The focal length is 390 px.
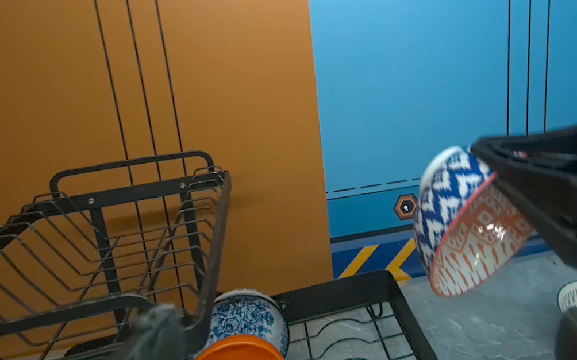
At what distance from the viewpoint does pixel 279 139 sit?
607 mm

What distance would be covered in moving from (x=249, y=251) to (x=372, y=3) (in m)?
0.412

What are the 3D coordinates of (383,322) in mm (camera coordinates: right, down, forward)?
(137, 182, 557)

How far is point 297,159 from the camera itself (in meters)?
0.619

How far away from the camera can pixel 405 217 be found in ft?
2.157

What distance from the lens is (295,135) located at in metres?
0.605

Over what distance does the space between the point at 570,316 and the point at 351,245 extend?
1.945 ft

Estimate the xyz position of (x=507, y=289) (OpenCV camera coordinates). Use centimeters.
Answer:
(35.0, 16.6, 59.1)

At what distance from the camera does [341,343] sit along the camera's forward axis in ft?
1.775

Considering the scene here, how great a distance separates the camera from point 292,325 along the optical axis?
588 mm

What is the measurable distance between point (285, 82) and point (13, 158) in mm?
370

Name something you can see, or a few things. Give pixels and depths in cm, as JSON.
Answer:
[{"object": "orange-white geometric bowl", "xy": [455, 213], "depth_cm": 21.3}]

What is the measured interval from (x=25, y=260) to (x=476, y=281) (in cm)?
63.1

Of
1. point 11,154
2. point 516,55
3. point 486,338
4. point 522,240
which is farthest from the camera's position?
point 11,154

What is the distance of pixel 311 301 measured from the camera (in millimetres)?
584

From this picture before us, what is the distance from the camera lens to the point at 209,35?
0.553m

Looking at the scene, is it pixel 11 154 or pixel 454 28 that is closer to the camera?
pixel 454 28

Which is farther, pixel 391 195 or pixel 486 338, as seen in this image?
pixel 391 195
